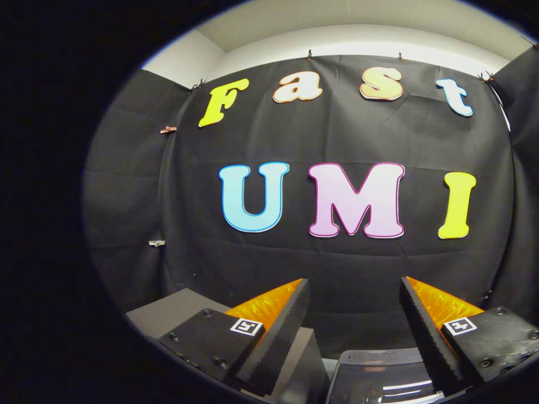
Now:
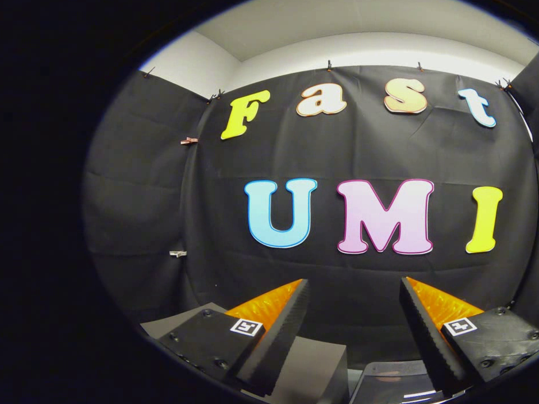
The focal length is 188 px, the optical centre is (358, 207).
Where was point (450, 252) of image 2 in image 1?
[422, 237]
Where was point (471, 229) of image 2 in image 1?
[443, 214]
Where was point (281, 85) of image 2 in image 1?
[260, 74]
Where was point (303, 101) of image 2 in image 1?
[280, 89]
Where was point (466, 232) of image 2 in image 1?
[438, 216]
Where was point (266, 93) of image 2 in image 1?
[246, 81]
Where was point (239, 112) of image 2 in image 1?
[218, 100]
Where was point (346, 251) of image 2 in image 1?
[318, 234]
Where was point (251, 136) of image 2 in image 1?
[228, 123]
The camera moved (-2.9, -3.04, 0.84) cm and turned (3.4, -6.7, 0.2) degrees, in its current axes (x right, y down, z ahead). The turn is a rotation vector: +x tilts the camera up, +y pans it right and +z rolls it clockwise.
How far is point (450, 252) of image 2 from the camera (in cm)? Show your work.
In image 1: (422, 237)
Lens distortion: too large to triangulate
Depth by eye ≈ 69.3 cm
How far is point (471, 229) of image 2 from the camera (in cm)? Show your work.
In image 1: (443, 214)
Lens distortion: too large to triangulate
Depth by eye ≈ 69.0 cm
